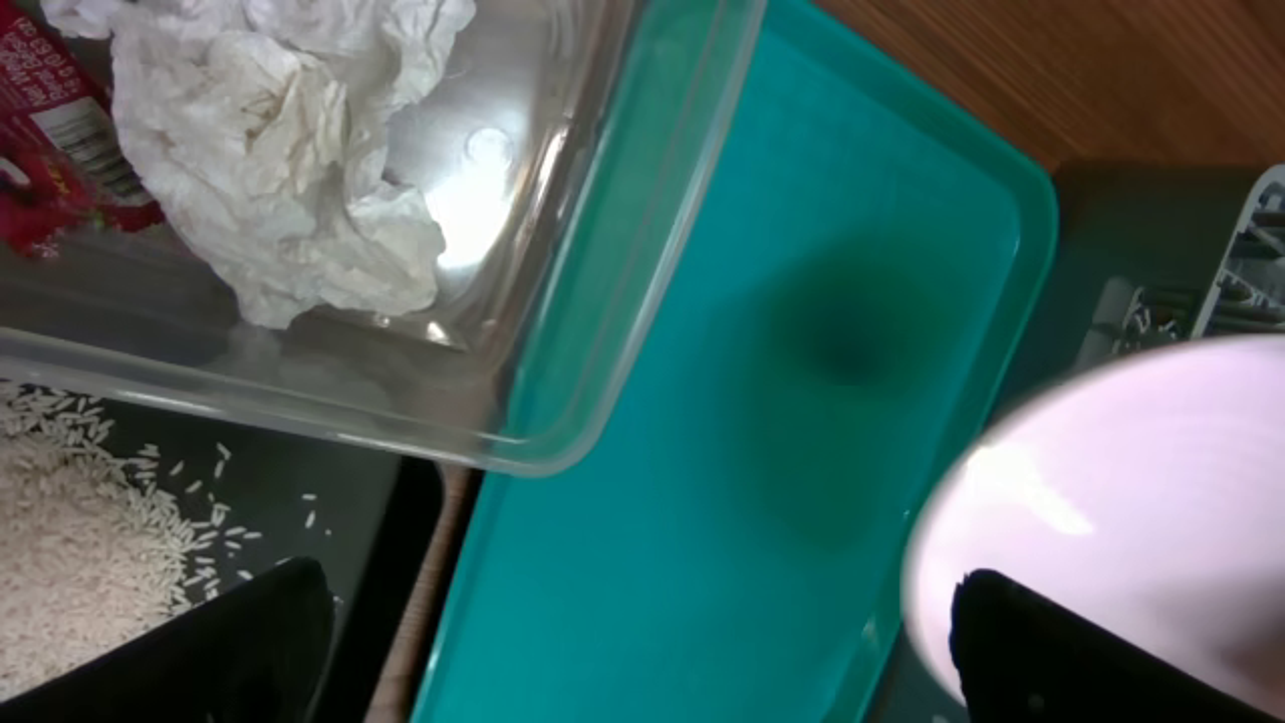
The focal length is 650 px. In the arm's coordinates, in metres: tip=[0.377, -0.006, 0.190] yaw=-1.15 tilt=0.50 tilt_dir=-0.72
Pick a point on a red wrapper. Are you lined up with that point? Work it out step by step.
Red wrapper: pixel (69, 181)
Where the gripper would land: (428, 335)
Error right in the picture ≈ -0.097 m
Error up in the picture ≈ 0.059 m
Picture right, in the arm's axes = (cos(yaw), sin(yaw)) = (cos(-1.15), sin(-1.15)) = (0.408, -0.913)
Picture up, in the arm's axes = (-sin(yaw), cos(yaw)) = (0.913, 0.408)
Move = error right × picture right + error up × picture up = -0.097 × (0.408, -0.913) + 0.059 × (0.913, 0.408) = (0.014, 0.113) m
New position = tip + move = (0.377, -0.006) + (0.014, 0.113) = (0.391, 0.107) m
Length of the move = √(0.014² + 0.113²) = 0.114 m
Lined up (within 0.02 m)? 0.114 ≥ 0.02, so no
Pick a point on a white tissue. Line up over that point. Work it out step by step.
White tissue: pixel (266, 83)
Where the gripper would land: (428, 335)
Error right in the picture ≈ -0.045 m
Error up in the picture ≈ 0.085 m
Picture right, in the arm's axes = (cos(yaw), sin(yaw)) = (cos(-1.15), sin(-1.15)) = (0.408, -0.913)
Picture up, in the arm's axes = (-sin(yaw), cos(yaw)) = (0.913, 0.408)
Move = error right × picture right + error up × picture up = -0.045 × (0.408, -0.913) + 0.085 × (0.913, 0.408) = (0.059, 0.076) m
New position = tip + move = (0.377, -0.006) + (0.059, 0.076) = (0.436, 0.070) m
Length of the move = √(0.059² + 0.076²) = 0.096 m
Already lined up (within 0.02 m)? 0.096 ≥ 0.02, so no
